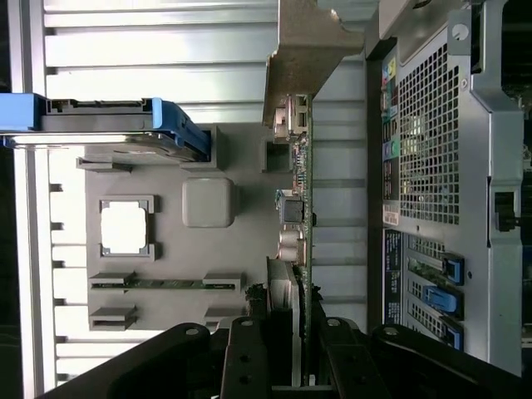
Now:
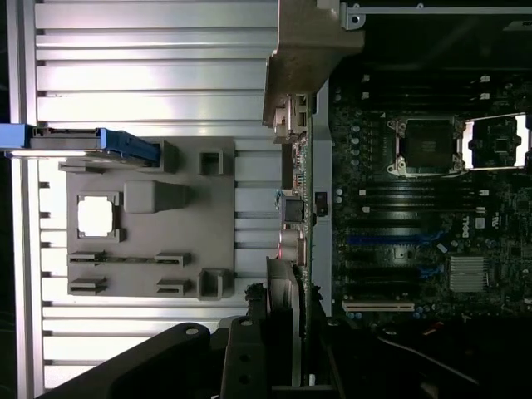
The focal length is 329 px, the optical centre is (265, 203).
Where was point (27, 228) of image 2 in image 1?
[34, 242]
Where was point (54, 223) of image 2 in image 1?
[69, 236]
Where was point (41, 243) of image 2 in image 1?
[54, 263]
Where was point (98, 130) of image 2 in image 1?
[147, 102]
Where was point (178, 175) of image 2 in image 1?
[229, 174]
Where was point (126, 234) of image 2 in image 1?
[163, 250]
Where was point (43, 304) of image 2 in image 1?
[56, 340]
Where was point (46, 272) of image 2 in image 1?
[60, 299]
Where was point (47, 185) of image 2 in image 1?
[60, 188]
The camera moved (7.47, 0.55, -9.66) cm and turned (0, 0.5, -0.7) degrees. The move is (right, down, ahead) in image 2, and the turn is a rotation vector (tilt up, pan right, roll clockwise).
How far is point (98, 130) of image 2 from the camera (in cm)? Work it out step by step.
Same point in image 1: (147, 102)
Lens distortion: small
Corrected for the turn = (147, 102) rotated by (0, -0.5, 0.7) degrees = (145, 100)
Shift in x = 145 − 98 = 47 px
Pixels from centre = 145 − 265 = -120 px
Depth = (focal length × move right − pixels from centre × move ahead) / shift = (329 × 7.47 − (-120) × (-9.66)) / 47 = (2457.63 − 1159.2) / 47 = 1298.43 / 47 = 27.6 cm
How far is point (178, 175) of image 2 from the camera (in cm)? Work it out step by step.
Same point in image 1: (229, 174)
Lens distortion: small
Corrected for the turn = (229, 174) rotated by (0, -0.5, 0.7) degrees = (226, 174)
Shift in x = 226 − 178 = 48 px
Pixels from centre = 226 − 265 = -39 px
Depth = (focal length × move right − pixels from centre × move ahead) / shift = (329 × 7.47 − (-39) × (-9.66)) / 48 = (2457.63 − 376.74) / 48 = 2080.89 / 48 = 43.4 cm
